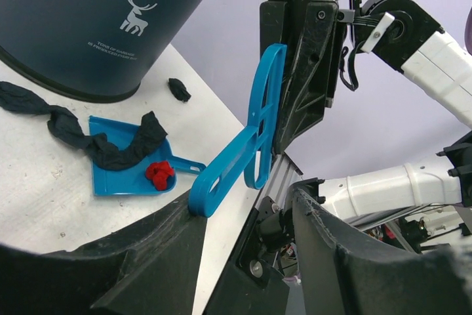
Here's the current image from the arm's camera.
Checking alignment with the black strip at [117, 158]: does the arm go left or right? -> left
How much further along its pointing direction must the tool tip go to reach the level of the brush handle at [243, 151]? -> 2.2 centimeters
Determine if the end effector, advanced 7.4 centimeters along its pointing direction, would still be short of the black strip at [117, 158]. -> yes
